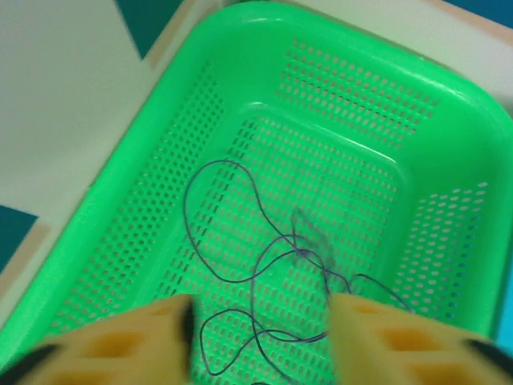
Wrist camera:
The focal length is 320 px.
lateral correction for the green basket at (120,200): 8.9 centimeters left
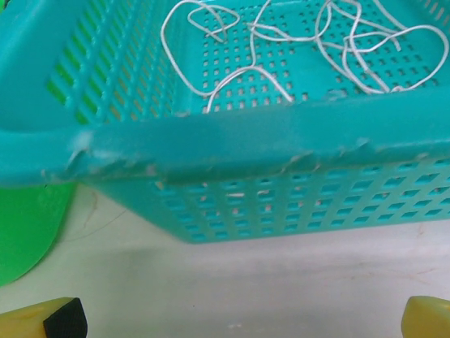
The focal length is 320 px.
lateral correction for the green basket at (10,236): 10.1 centimeters left
